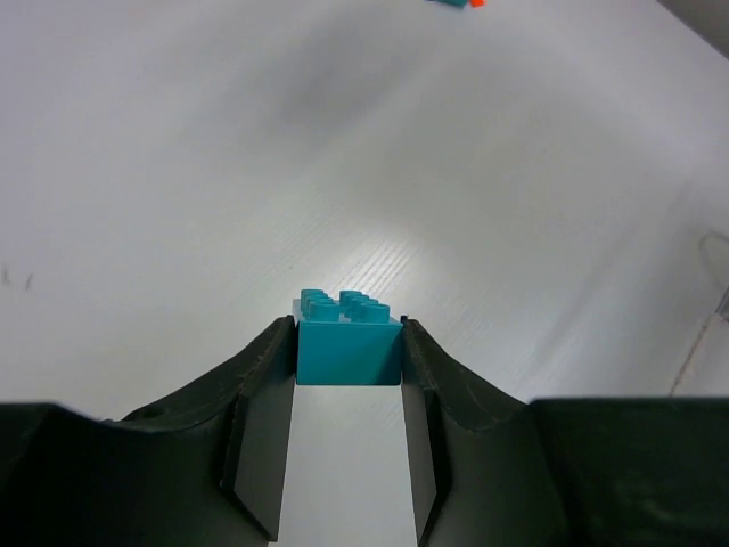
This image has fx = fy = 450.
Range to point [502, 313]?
0.400 meters

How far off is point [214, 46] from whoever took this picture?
0.426 meters

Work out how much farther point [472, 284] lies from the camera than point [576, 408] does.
0.370 meters

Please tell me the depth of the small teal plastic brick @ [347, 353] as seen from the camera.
0.137 meters

